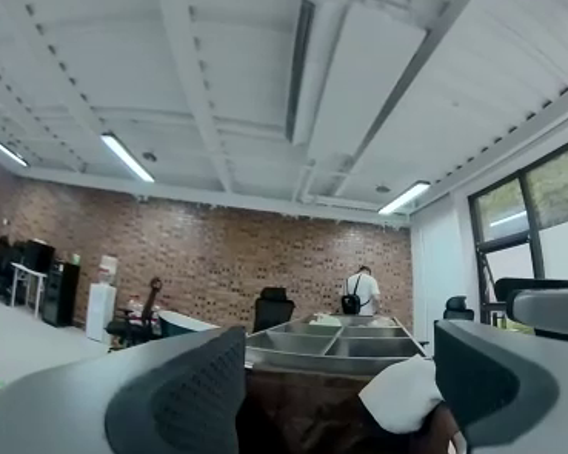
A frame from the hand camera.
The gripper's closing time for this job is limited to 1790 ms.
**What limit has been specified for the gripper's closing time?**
The gripper's closing time is limited to 1790 ms.

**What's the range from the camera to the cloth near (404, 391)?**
0.30 m

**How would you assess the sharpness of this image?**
The image is somewhat soft, with fine details appearing smeared.

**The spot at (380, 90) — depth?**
1.43 m

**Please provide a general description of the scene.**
The photo shows a spacious indoor room with a brick wall at the back and a white ceiling with exposed beams. A divided, tray-like surface extends away from the camera, with office chairs and a standing person beyond it. Dark-framed windows are on the right, and large grey and dark parts frame the lower foreground.

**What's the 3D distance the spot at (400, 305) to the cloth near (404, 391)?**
4.27 m

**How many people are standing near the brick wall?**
One person.

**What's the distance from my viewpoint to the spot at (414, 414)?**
0.25 m

